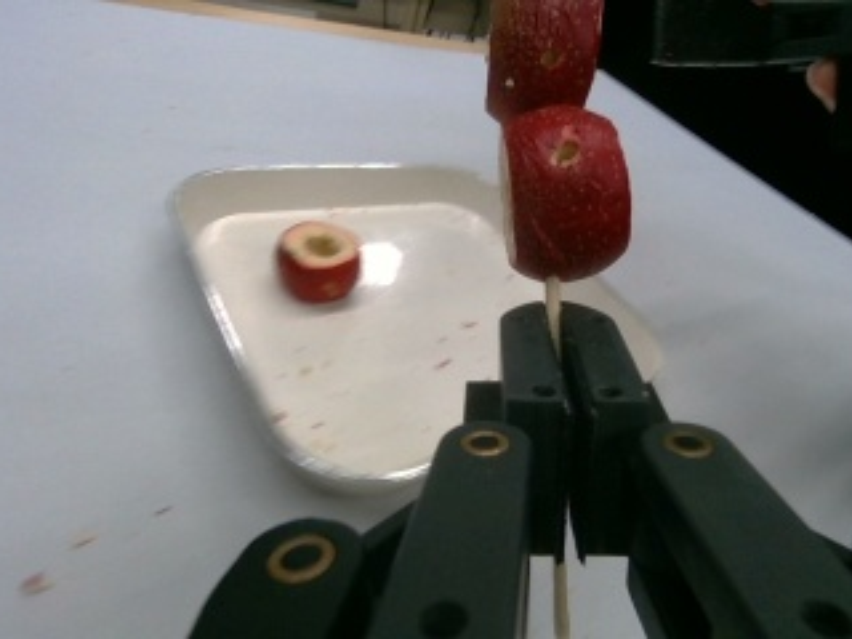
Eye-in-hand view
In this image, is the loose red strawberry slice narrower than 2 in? yes
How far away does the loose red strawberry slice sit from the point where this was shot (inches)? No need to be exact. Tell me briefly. Looks like 8 in.
